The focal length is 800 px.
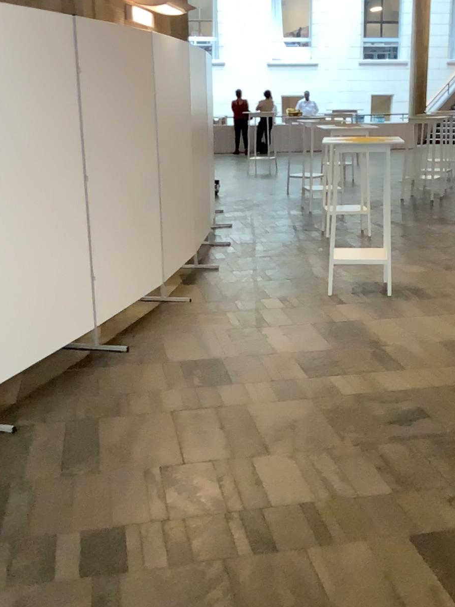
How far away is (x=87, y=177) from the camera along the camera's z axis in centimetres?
484

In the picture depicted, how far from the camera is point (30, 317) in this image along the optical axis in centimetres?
431

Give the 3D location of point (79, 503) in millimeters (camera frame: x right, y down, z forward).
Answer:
(-568, 771, 3137)

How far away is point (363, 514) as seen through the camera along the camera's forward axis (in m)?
2.97

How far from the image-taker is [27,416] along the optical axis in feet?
13.1

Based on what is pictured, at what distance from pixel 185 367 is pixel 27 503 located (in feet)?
5.43

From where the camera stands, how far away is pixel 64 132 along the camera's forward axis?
4.55m

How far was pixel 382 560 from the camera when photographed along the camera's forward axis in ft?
8.74

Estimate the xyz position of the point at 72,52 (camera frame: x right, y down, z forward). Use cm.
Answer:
(-86, -140, 457)

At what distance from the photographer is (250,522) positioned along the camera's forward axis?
2.94 meters

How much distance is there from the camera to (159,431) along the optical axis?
3776 millimetres

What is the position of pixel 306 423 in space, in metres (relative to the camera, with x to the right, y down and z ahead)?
(0.38, 0.57, 3.81)

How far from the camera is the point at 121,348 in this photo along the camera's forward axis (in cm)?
505
